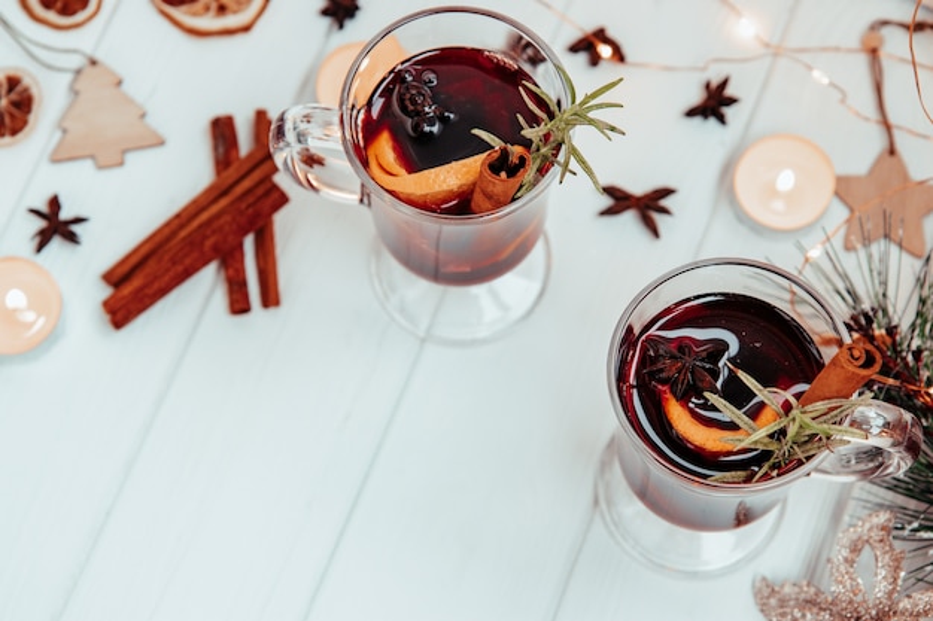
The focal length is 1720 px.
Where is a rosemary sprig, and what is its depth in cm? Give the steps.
Position in the image: (787, 428)
Opposite edges: (723, 438), (863, 432)
Size in pixels = sqrt((863 - 723)^2 + (438 - 432)^2) = 140 px
True size: about 4.3 cm
Depth = focal length * true size / size in pixels = 1720 * 4.3 / 140 = 52.8 cm
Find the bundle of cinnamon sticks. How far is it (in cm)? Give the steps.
Position in the image: (209, 233)
Opposite edges: (118, 328), (273, 163)
Size in pixels = sqrt((273 - 118)^2 + (328 - 163)^2) = 226 px
True size: about 8.6 cm
Depth = focal length * true size / size in pixels = 1720 * 8.6 / 226 = 65.5 cm
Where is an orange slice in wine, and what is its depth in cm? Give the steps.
Position in the image: (707, 431)
Opposite edges: (665, 414), (777, 419)
Size in pixels = sqrt((777 - 665)^2 + (419 - 414)^2) = 112 px
True size: about 3.6 cm
Depth = focal length * true size / size in pixels = 1720 * 3.6 / 112 = 55.3 cm
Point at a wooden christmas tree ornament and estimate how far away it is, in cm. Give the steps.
Position in the image: (102, 119)
Opposite edges: (90, 61), (112, 166)
Size in pixels = sqrt((112 - 90)^2 + (166 - 61)^2) = 107 px
True size: about 4.1 cm
Depth = focal length * true size / size in pixels = 1720 * 4.1 / 107 = 65.9 cm
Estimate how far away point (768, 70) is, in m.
0.670
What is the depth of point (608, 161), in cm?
66.3
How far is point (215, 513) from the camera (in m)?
0.643
